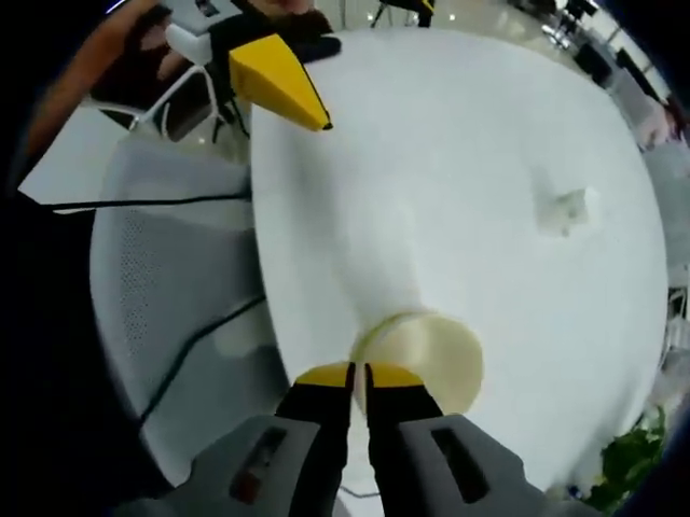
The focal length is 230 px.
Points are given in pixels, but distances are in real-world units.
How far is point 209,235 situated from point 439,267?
0.242 meters

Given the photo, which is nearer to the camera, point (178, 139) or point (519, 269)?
point (519, 269)

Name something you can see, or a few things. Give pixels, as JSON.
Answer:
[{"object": "grey mesh chair", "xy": [162, 269]}, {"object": "dark cable", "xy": [205, 329]}]

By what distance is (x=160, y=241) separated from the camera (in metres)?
0.152

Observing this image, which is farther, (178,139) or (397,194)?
(178,139)

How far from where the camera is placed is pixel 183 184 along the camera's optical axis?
0.171 m

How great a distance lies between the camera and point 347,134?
0.238m

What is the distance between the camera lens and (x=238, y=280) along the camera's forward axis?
9.19 inches

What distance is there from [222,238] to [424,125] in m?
0.270

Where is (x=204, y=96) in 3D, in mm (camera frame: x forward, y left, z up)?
(533, 566, 617)

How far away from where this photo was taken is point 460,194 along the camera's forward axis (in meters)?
0.227

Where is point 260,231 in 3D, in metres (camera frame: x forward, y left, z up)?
(0.233, 0.105, 0.034)

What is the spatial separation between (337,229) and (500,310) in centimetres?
20.0

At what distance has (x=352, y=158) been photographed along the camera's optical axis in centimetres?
23.5

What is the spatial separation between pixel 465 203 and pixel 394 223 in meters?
0.086

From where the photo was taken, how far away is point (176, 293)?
164 mm

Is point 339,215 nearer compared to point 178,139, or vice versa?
point 339,215

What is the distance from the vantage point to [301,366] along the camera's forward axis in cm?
21.9
